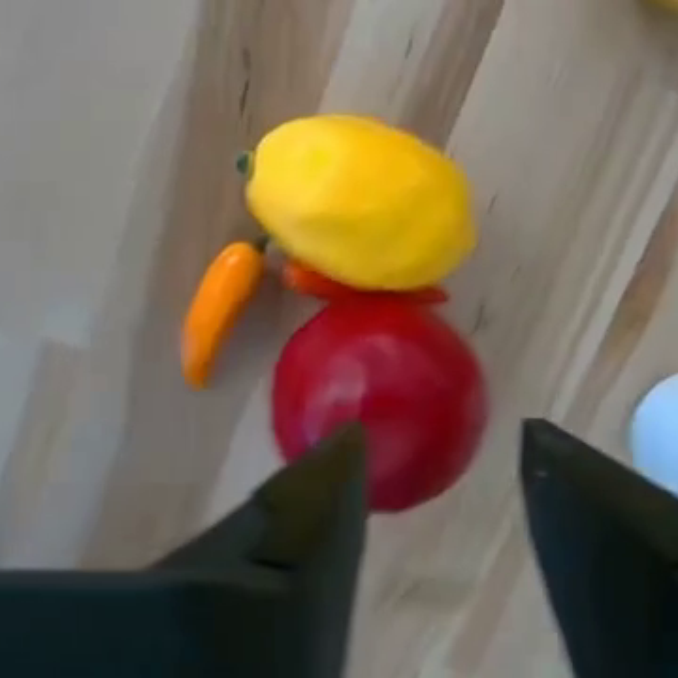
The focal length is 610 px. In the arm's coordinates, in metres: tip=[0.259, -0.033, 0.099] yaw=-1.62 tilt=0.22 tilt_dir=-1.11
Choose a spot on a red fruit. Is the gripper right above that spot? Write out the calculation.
Red fruit: pixel (377, 403)
Where the gripper would land: (386, 357)
Offset right in the image ≈ -0.004 m
Offset up in the image ≈ -0.012 m
Image right, in the arm's axes = (cos(yaw), sin(yaw)) = (cos(-1.62), sin(-1.62)) = (-0.049, -0.999)
Image up, in the arm's axes = (-sin(yaw), cos(yaw)) = (0.999, -0.049)
Move = offset right × image right + offset up × image up = -0.004 × (-0.049, -0.999) + (-0.012) × (0.999, -0.049) = (-0.012, 0.005) m
Goal = tip + move = (0.259, -0.033) + (-0.012, 0.005) = (0.247, -0.028) m
Length of the move = √((-0.012)² + 0.005²) = 0.013 m
Lined up (within 0.02 m)? 0.013 < 0.02, so yes
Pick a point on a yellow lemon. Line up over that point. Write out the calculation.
Yellow lemon: pixel (358, 198)
Where the gripper would land: (386, 357)
Offset right in the image ≈ -0.007 m
Offset up in the image ≈ 0.044 m
Image right, in the arm's axes = (cos(yaw), sin(yaw)) = (cos(-1.62), sin(-1.62)) = (-0.049, -0.999)
Image up, in the arm's axes = (-sin(yaw), cos(yaw)) = (0.999, -0.049)
Move = offset right × image right + offset up × image up = -0.007 × (-0.049, -0.999) + 0.044 × (0.999, -0.049) = (0.044, 0.005) m
Goal = tip + move = (0.259, -0.033) + (0.044, 0.005) = (0.303, -0.028) m
Length of the move = √(0.044² + 0.005²) = 0.044 m
Already lined up (within 0.02 m)? 0.044 ≥ 0.02, so no
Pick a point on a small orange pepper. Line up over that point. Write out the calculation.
Small orange pepper: pixel (219, 311)
Where the gripper would land: (386, 357)
Offset right in the image ≈ -0.048 m
Offset up in the image ≈ 0.009 m
Image right, in the arm's axes = (cos(yaw), sin(yaw)) = (cos(-1.62), sin(-1.62)) = (-0.049, -0.999)
Image up, in the arm's axes = (-sin(yaw), cos(yaw)) = (0.999, -0.049)
Move = offset right × image right + offset up × image up = -0.048 × (-0.049, -0.999) + 0.009 × (0.999, -0.049) = (0.011, 0.048) m
Goal = tip + move = (0.259, -0.033) + (0.011, 0.048) = (0.270, 0.015) m
Length of the move = √(0.011² + 0.048²) = 0.049 m
Already lined up (within 0.02 m)? 0.049 ≥ 0.02, so no
